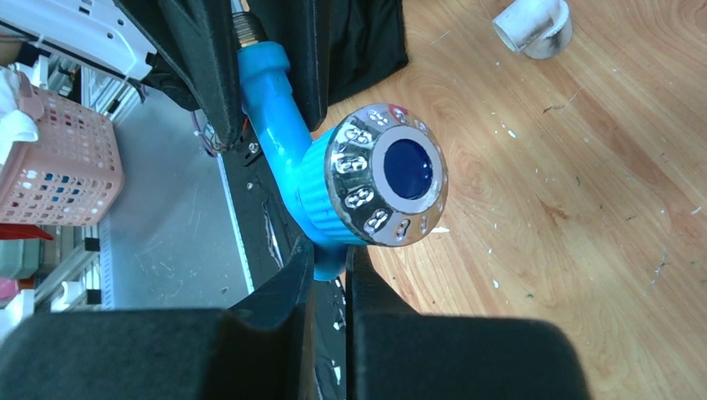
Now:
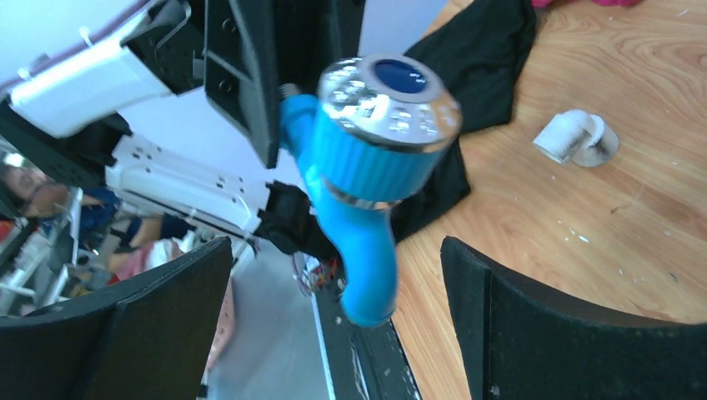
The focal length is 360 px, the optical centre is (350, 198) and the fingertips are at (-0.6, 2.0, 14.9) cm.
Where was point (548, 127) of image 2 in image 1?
[513, 7]
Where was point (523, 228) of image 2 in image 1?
[456, 114]
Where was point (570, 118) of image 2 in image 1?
[540, 1]
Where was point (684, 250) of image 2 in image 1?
[593, 157]
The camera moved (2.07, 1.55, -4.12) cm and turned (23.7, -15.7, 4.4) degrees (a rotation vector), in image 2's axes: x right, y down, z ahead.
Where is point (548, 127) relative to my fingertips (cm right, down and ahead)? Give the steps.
Match in image 1: (513, 7)
Lens distortion: small
With the camera's turn undone = (513, 7) rotated by (-23.7, 15.7, -4.4) degrees = (608, 141)
Disparity in x = 608 − 548 = 60 px
Pixels from centre = 608 − 350 = 258 px
Depth = (focal length × move right − pixels from centre × move ahead) ÷ disparity = (360 × 2.07 − 258 × (-4.12)) ÷ 60 = (745.2 − (-1062.96)) ÷ 60 = 1808.16 ÷ 60 = 30.1 cm
Right of the camera ≈ 16.8 cm
Down from the camera ≈ -5.9 cm
From the fingertips = (right, down, depth) − fingertips = (16.8, -5.9, 30.1) − (-0.6, 2.0, 14.9) = (17.4, -7.9, 15.2) cm
If I closed now, would that point be between the fingertips? no
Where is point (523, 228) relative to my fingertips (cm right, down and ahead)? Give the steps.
Match in image 1: (456, 114)
Lens distortion: small
With the camera's turn undone = (456, 114) rotated by (-23.7, 15.7, -4.4) degrees = (572, 252)
Disparity in x = 572 − 523 = 49 px
Pixels from centre = 572 − 350 = 222 px
Depth = (focal length × move right − pixels from centre × move ahead) ÷ disparity = (360 × 2.07 − 222 × (-4.12)) ÷ 49 = (745.2 − (-914.64)) ÷ 49 = 1659.84 ÷ 49 = 33.9 cm
Right of the camera ≈ 16.5 cm
Down from the camera ≈ 2.9 cm
From the fingertips = (right, down, depth) − fingertips = (16.5, 2.9, 33.9) − (-0.6, 2.0, 14.9) = (17.1, 0.9, 19.0) cm
If I closed now, would that point be between the fingertips? no
